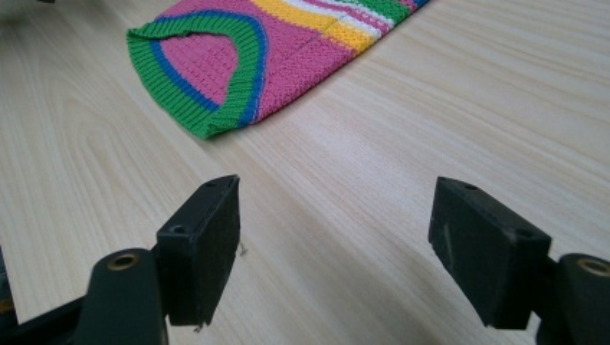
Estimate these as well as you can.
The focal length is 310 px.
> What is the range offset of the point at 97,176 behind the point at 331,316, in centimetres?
6.7
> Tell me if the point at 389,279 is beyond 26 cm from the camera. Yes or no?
no
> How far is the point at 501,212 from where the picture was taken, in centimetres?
7.2
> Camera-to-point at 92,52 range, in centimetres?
26.2
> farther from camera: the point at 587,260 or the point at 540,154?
point at 540,154
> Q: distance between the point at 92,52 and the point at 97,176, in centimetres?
14.0
